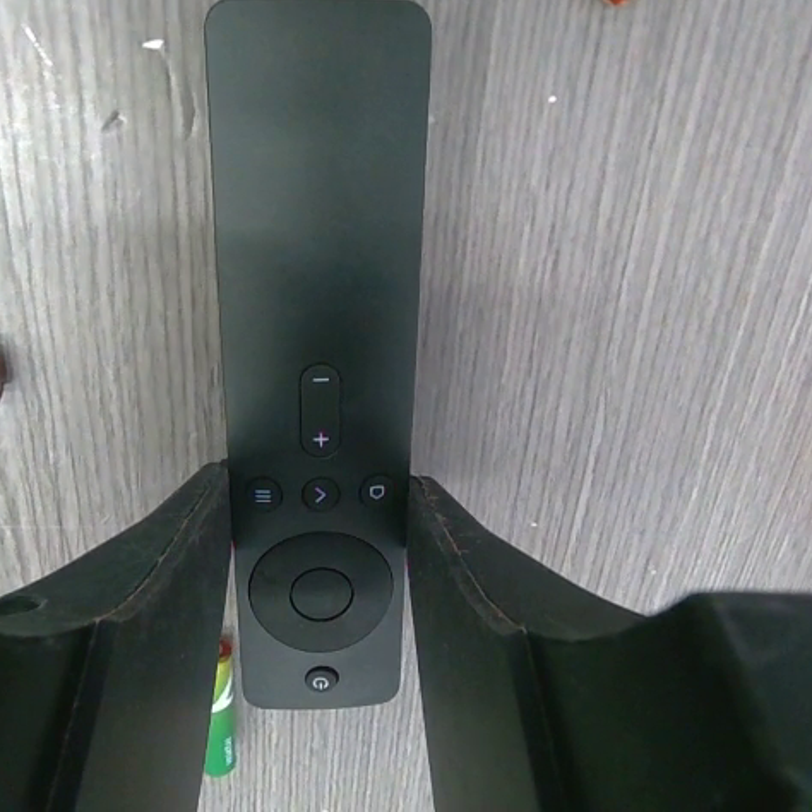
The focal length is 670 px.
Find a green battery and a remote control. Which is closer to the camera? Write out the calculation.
Green battery: pixel (220, 761), depth ≈ 18.2 cm
Remote control: pixel (316, 79), depth ≈ 11.2 cm
Comparison: 11.2 < 18.2
Closer to the camera: remote control
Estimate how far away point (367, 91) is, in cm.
11.3
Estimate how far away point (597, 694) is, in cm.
4.7
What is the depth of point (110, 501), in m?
0.152
